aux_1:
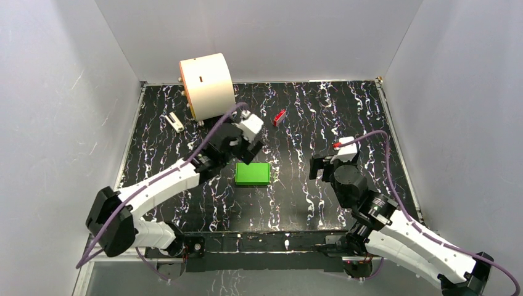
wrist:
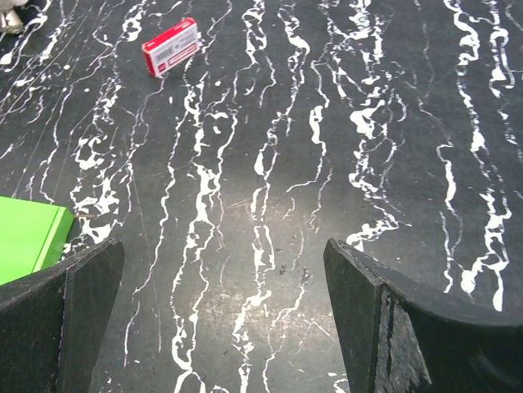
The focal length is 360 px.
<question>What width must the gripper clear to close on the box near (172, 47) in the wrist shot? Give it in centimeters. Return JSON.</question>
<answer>{"estimate_cm": 3.8}</answer>
